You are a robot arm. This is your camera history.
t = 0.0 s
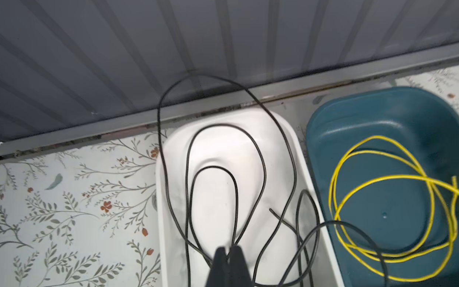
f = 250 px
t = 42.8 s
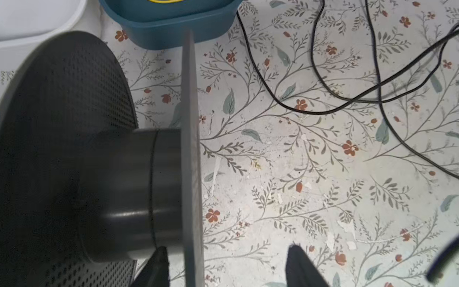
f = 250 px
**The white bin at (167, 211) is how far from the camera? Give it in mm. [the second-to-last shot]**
about 281 mm

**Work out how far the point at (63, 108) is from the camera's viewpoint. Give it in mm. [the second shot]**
about 114 mm

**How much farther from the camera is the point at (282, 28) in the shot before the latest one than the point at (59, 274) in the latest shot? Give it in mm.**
182 mm

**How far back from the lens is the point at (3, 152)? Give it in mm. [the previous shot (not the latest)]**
about 414 mm

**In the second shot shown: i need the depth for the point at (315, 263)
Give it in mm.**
about 276 mm

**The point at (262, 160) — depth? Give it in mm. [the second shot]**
about 291 mm

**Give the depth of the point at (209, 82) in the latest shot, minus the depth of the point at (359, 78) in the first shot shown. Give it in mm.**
-65 mm

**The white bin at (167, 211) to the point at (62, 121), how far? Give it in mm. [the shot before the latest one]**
about 258 mm

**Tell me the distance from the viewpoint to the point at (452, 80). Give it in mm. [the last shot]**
about 336 mm

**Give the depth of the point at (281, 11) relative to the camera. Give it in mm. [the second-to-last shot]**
about 268 mm

